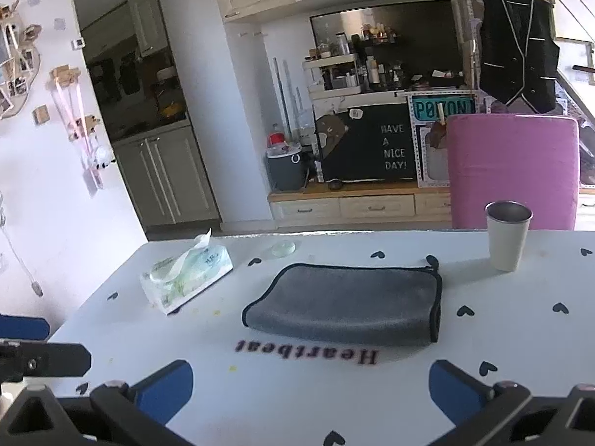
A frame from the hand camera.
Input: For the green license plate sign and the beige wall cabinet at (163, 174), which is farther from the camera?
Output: The beige wall cabinet
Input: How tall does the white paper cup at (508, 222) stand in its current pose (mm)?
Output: 103 mm
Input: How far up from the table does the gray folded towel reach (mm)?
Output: 37 mm
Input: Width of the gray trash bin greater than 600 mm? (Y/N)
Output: N
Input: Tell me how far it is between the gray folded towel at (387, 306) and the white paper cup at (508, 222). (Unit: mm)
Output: 239 mm
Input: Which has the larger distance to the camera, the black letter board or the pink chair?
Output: The black letter board
